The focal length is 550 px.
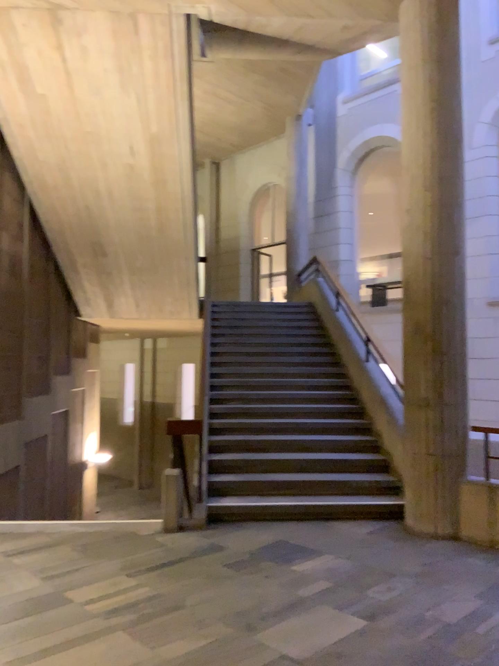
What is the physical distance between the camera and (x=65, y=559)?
406 cm

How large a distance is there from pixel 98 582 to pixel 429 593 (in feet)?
6.98

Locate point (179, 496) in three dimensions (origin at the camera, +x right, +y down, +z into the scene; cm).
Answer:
(-61, 150, 487)

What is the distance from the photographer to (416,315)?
4.79m

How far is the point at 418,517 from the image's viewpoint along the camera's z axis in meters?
4.72

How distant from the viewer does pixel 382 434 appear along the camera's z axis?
194 inches

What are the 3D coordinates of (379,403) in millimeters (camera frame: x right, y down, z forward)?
(1172, 692, 4965)

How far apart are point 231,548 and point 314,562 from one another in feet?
2.22

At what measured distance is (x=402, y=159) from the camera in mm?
4977

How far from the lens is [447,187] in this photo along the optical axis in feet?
15.9

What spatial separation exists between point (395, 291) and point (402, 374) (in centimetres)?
74

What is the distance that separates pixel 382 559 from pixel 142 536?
6.39 feet

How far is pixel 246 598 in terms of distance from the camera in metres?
3.42

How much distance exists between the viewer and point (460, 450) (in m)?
4.64

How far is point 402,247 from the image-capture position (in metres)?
4.89

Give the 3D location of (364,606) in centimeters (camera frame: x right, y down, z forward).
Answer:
(69, 167, 331)

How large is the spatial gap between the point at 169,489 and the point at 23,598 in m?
1.60
